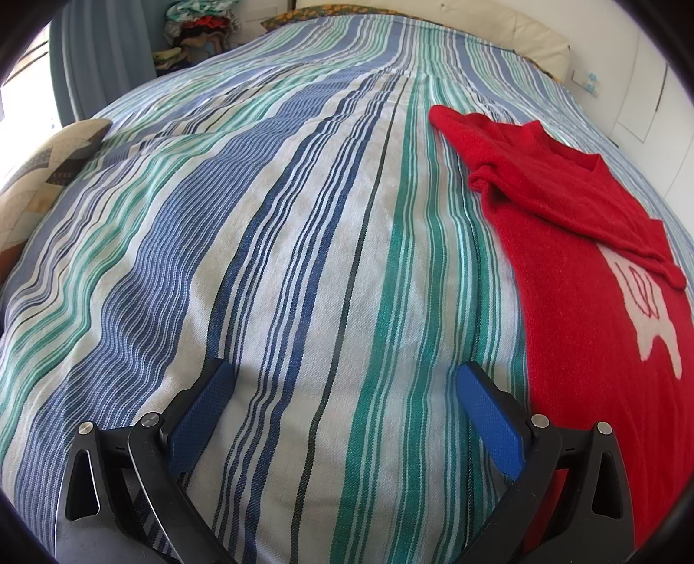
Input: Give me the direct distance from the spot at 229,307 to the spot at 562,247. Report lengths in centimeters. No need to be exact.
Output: 18 cm.
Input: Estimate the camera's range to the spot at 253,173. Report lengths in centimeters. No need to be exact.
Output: 15 cm.
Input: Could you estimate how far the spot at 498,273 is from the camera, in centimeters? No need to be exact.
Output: 11 cm.
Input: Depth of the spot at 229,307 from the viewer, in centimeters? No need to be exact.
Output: 10 cm.
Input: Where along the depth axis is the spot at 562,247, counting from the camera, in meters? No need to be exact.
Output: 0.12 m.
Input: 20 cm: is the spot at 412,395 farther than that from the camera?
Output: No.
